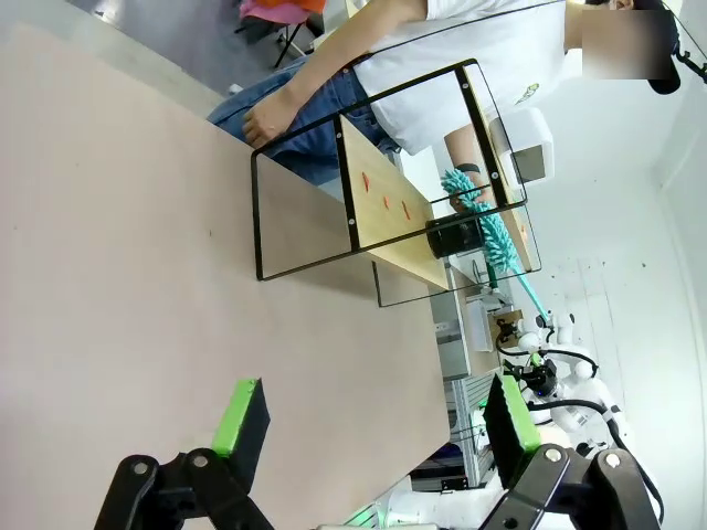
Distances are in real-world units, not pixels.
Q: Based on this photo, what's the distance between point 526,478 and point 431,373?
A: roughly 104.0 centimetres
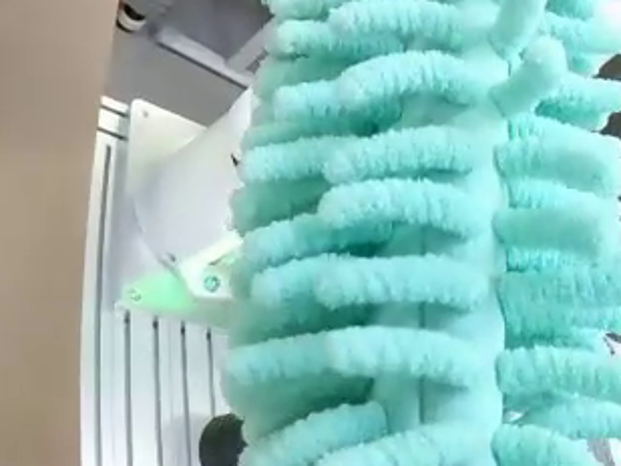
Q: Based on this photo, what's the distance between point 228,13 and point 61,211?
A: roughly 147.7 centimetres
